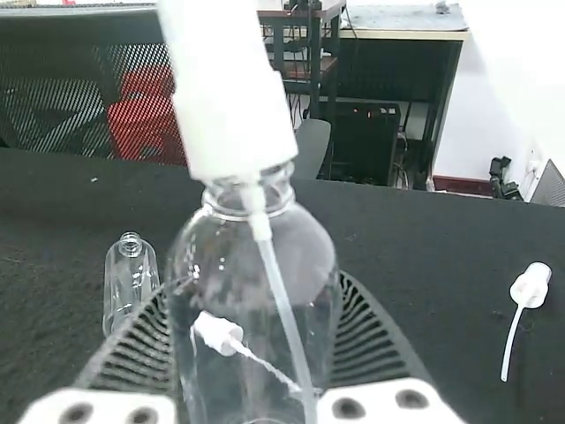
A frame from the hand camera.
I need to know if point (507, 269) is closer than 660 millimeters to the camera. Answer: Yes
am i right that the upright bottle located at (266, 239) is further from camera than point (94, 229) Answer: No
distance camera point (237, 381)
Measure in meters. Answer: 0.100 meters
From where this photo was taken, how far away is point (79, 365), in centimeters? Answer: 27.2 centimeters
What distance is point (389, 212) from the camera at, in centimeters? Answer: 37.9 centimeters
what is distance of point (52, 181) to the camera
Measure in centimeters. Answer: 46.1 centimeters
